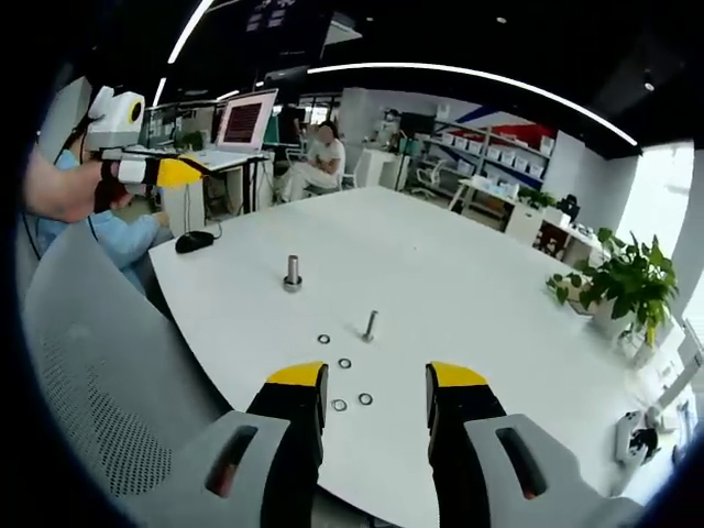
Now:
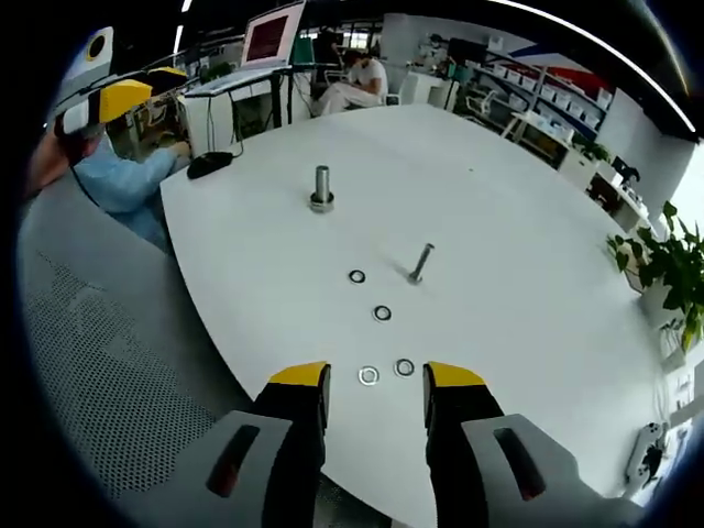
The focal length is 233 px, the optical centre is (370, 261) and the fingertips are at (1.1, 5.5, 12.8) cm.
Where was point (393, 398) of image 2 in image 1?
[360, 421]
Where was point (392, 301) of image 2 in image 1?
[351, 355]
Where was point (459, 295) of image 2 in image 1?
[404, 347]
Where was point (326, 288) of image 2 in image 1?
[300, 348]
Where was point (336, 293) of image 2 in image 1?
[306, 351]
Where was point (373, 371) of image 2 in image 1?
[342, 402]
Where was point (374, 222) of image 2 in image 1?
[334, 298]
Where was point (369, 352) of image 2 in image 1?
[337, 390]
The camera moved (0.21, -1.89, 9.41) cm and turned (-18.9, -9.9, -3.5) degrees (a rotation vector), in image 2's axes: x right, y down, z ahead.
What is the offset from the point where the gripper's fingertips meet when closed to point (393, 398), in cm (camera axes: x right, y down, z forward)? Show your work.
Match in image 1: (360, 421)
Lens distortion: too large to triangulate
Estimated depth ≈ 18.5 cm
Right of the camera ≈ 2.1 cm
Down from the camera ≈ 12.5 cm
Offset = (right, down, depth) - fingertips = (2.1, 12.5, 18.5) - (1.1, 5.5, 12.8) = (1.0, 7.0, 5.7) cm
Is that point where the fingertips would close? no
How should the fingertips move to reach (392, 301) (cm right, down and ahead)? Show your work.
Match in image 1: (351, 355)
Lens distortion: too large to triangulate
Estimated depth ≈ 24.9 cm
Right of the camera = (x - centre x) · depth / focal length = (392 - 370) · 24.9 / 233 = 2.4 cm
Down from the camera = (y - centre y) · depth / focal length = (301 - 261) · 24.9 / 233 = 4.3 cm
Offset = (right, down, depth) - fingertips = (2.4, 4.3, 24.9) - (1.1, 5.5, 12.8) = (1.3, -1.2, 12.1) cm
Is that point where the fingertips would close? no
